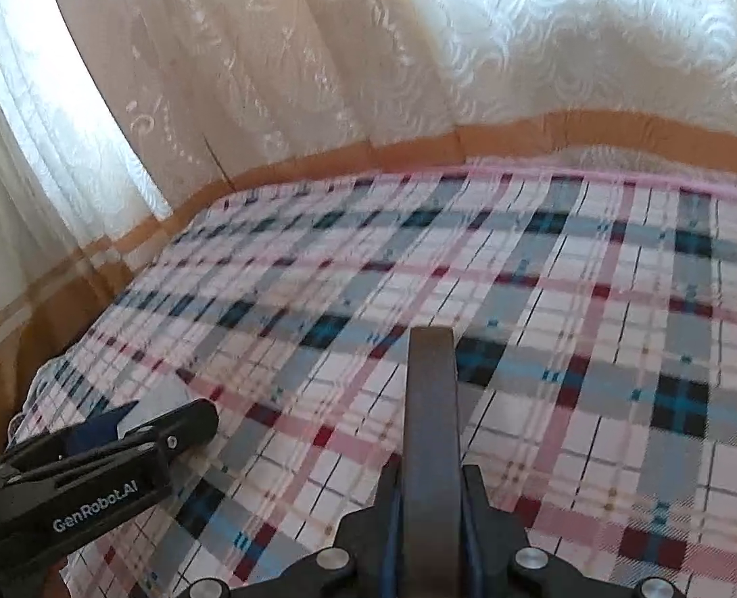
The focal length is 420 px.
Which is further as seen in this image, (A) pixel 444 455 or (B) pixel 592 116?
(B) pixel 592 116

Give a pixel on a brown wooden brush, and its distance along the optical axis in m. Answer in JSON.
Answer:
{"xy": [432, 446], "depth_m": 0.106}

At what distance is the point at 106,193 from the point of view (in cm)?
56.9

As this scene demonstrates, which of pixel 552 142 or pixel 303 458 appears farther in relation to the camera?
pixel 552 142

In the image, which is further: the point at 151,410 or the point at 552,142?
the point at 552,142

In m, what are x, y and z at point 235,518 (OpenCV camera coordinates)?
(-0.057, 0.085, 0.145)

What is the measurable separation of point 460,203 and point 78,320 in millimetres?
1112

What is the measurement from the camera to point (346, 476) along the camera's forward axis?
14.1 cm

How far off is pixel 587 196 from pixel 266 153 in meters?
0.334

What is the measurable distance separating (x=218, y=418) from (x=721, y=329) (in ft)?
0.762

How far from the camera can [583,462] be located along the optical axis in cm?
11.2

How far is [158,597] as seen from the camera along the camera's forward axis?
0.410ft

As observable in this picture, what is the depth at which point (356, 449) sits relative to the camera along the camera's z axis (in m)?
0.149

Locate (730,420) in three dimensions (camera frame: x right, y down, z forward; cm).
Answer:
(12.3, 3.6, 9.7)

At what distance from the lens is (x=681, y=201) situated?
193 millimetres

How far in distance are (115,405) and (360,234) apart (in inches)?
8.33

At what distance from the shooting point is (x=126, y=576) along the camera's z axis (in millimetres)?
138

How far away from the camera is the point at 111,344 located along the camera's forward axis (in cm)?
33.4
